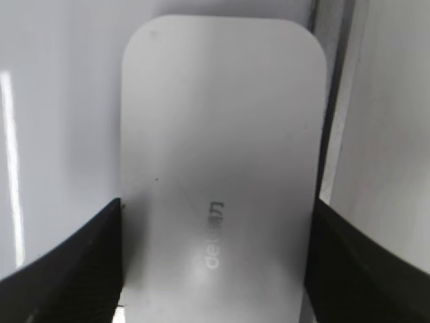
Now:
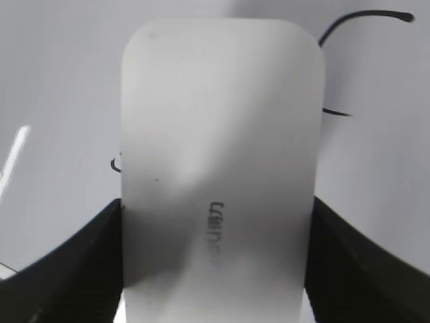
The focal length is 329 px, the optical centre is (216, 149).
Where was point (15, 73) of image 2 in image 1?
out of view
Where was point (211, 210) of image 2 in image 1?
moved
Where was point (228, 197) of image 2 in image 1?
moved
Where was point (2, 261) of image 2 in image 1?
out of view
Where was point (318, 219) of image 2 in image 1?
on the gripper
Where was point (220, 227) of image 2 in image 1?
moved
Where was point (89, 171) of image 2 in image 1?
out of view
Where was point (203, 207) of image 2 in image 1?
moved
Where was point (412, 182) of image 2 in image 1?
out of view
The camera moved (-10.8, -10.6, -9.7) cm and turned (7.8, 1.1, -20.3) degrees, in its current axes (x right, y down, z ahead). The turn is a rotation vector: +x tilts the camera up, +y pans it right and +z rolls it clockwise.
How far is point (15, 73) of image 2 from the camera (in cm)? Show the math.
Same point in image 1: out of view, so can't triangulate
Depth by eye ≈ 24.4 cm
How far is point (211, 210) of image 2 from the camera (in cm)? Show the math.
Same point in image 1: it moved, so can't triangulate
Depth by eye ≈ 10.3 cm
